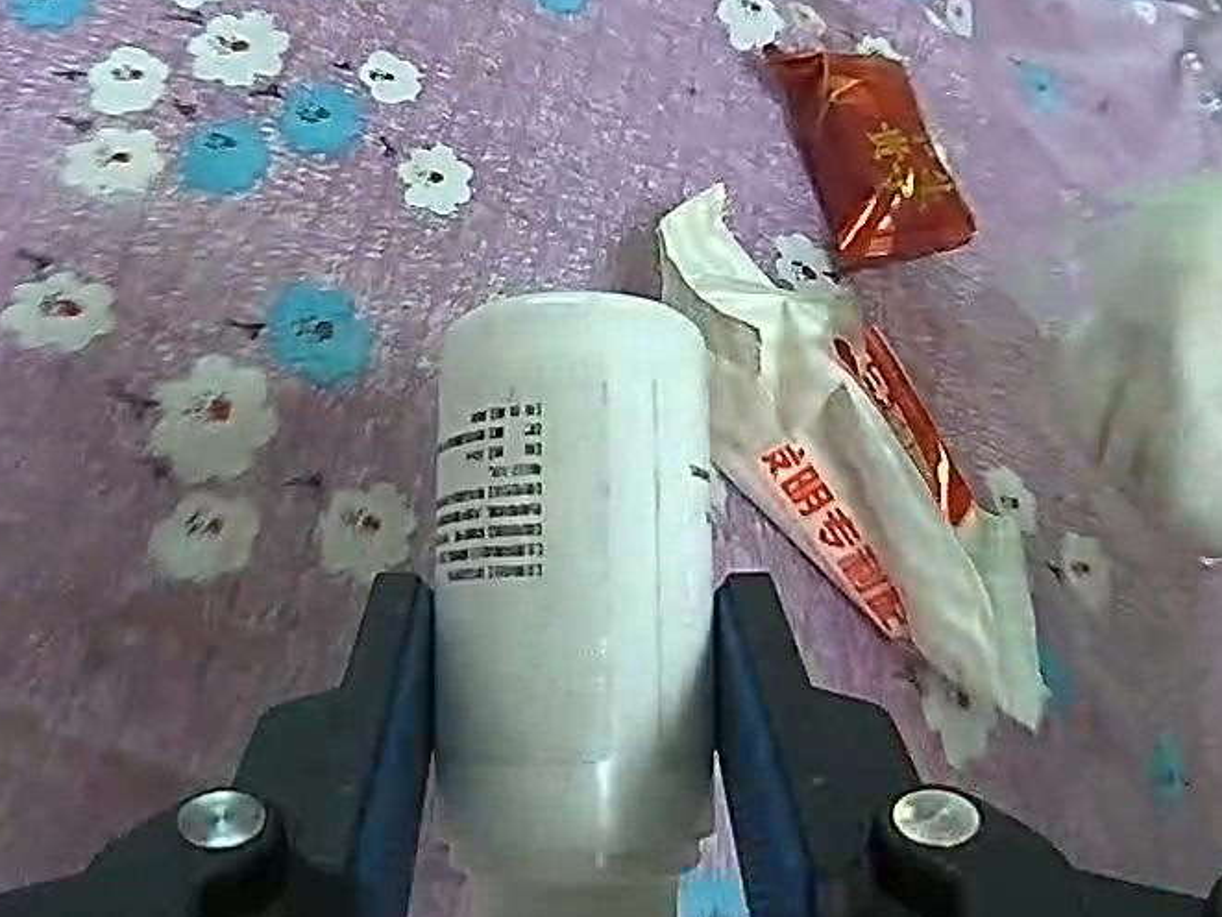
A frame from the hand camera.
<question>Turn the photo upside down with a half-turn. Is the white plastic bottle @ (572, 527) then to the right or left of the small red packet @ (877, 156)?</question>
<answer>right</answer>
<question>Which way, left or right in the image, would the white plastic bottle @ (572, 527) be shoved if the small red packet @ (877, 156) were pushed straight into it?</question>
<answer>left</answer>
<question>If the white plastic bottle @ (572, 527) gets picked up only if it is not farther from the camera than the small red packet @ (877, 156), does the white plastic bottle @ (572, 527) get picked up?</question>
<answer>yes</answer>
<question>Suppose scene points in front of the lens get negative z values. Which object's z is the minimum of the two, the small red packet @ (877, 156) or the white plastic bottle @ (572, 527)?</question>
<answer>the small red packet</answer>
